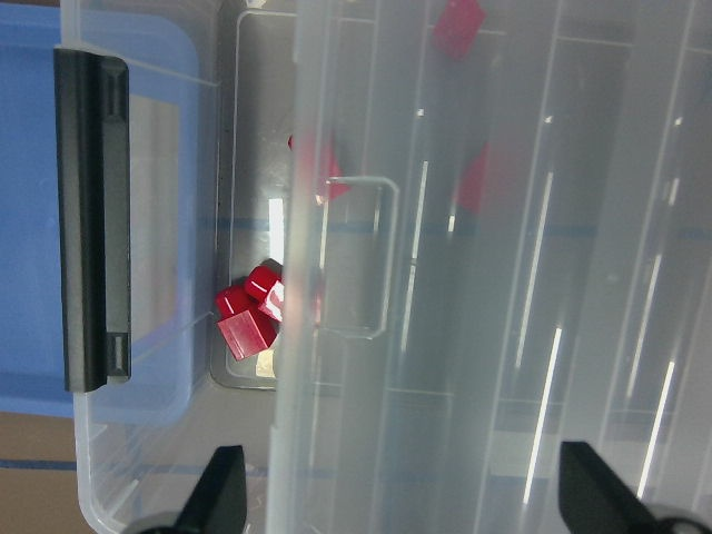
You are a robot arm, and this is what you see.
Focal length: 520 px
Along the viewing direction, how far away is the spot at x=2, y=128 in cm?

About 42.1 cm.

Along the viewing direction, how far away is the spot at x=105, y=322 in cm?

About 28.1 cm.

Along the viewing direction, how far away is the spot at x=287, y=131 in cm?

About 41.7 cm.

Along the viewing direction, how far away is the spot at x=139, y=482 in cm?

About 34.4 cm.

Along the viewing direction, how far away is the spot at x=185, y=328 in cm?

About 40.2 cm.

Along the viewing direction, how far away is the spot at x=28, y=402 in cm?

About 44.6 cm.

